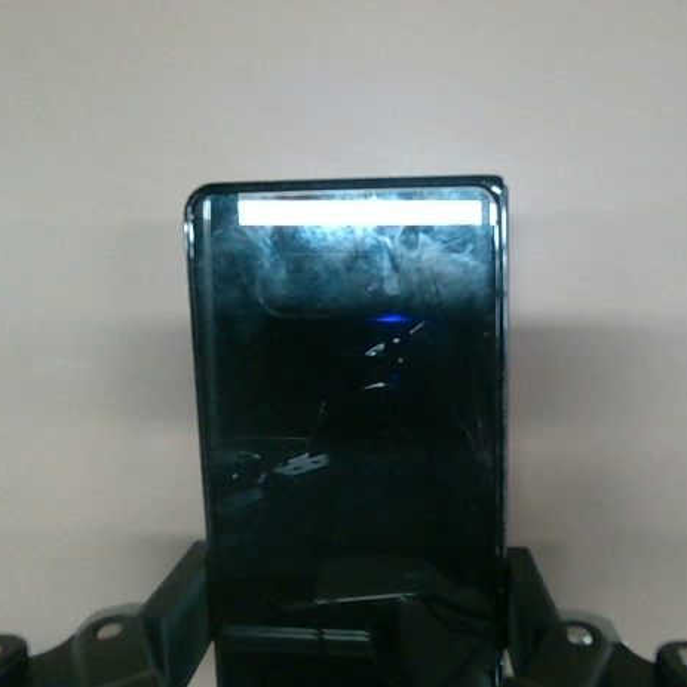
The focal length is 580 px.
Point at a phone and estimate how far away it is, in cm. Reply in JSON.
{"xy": [349, 297], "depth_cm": 12.7}
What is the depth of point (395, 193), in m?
0.123
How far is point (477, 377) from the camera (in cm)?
12.8
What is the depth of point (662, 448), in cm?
16.3
